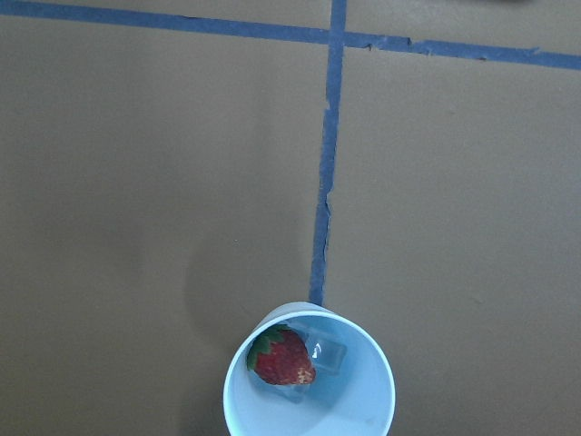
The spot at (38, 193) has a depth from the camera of 26.5 cm.
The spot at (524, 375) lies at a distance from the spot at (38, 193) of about 33.4 cm.
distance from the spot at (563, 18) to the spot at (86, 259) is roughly 35.1 cm
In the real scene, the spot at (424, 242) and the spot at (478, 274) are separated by 4.2 cm, point to point.
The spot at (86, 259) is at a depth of 26.5 cm.
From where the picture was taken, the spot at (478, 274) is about 27.7 cm away.
